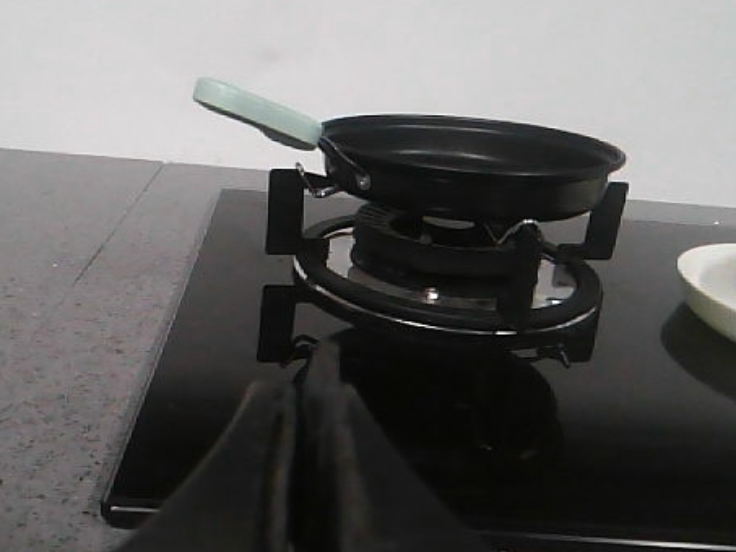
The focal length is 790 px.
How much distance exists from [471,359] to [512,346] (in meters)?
0.028

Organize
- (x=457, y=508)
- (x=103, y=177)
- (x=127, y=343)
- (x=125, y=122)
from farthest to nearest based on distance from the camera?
(x=125, y=122), (x=103, y=177), (x=127, y=343), (x=457, y=508)

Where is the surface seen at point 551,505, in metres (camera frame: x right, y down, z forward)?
(0.062, 0.078, 0.280)

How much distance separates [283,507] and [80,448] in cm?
21.6

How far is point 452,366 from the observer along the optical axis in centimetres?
37.3

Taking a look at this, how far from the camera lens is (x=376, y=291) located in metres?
0.417

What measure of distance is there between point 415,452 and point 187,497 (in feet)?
0.734

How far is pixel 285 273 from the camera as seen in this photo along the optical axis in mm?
464

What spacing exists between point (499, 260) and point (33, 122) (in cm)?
47.8

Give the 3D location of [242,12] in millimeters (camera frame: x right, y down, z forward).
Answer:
(-108, -228, 677)

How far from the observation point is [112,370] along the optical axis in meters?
0.340

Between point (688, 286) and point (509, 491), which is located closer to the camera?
point (509, 491)

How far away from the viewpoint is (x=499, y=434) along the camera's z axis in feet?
1.050

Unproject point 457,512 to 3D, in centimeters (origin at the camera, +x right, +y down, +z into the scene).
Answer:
(3.0, 8.0, 27.5)

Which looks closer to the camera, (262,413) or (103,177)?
(262,413)

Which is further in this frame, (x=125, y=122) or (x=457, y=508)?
(x=125, y=122)

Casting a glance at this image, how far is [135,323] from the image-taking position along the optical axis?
38.8 cm

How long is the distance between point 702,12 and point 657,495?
549 mm

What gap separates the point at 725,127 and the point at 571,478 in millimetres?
553

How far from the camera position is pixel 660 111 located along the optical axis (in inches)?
28.99

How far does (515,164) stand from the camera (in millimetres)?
513

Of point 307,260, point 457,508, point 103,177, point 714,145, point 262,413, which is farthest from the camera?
point 714,145

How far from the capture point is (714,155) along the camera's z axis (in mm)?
754
